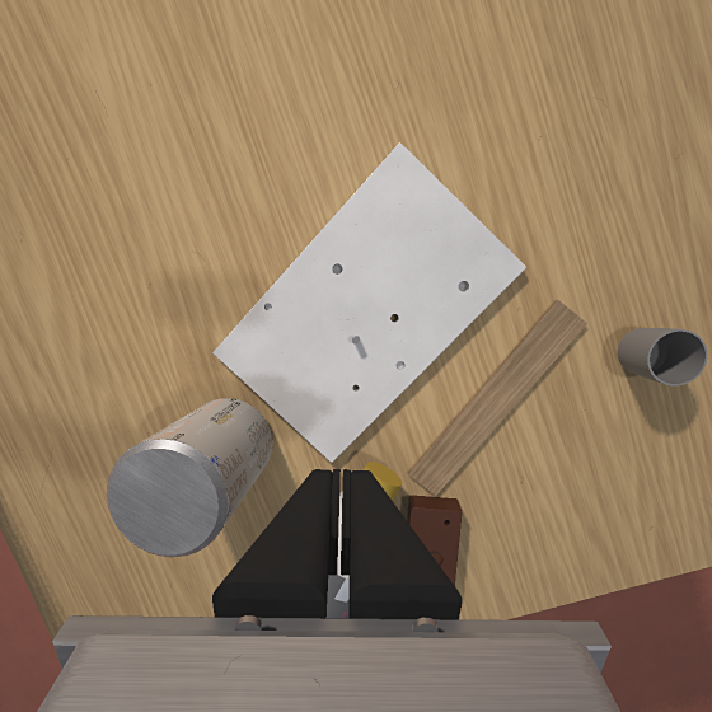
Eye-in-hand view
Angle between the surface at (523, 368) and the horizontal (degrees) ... 0 deg
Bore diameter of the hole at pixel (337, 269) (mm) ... 8 millimeters
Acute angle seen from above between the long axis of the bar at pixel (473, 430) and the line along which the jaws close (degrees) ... 54 deg
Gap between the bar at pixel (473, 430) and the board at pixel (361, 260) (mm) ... 36 millimeters
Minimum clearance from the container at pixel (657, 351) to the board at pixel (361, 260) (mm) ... 94 millimeters
